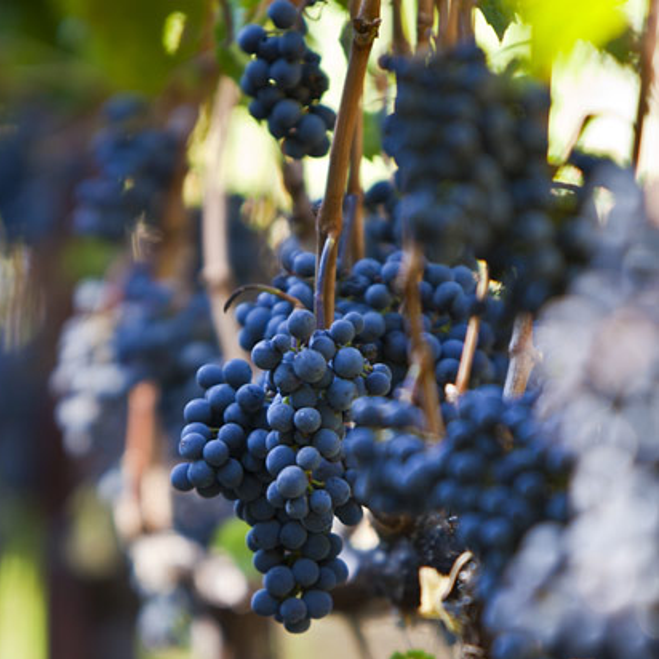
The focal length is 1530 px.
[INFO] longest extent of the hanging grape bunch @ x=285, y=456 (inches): 6.1
